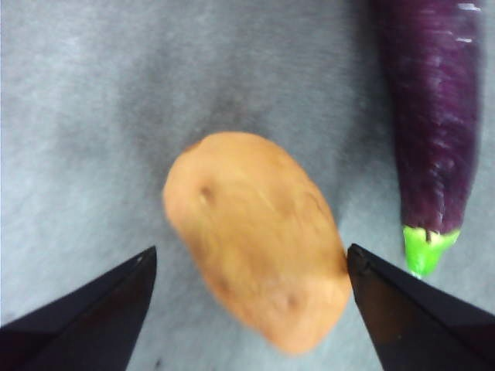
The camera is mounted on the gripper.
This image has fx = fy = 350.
Query: Was the camera aimed too far right to have the eggplant centred?
Result: No
Query: If the eggplant should be pushed away from the potato, do the fingers go on its right or left side in the camera image?
Result: Left
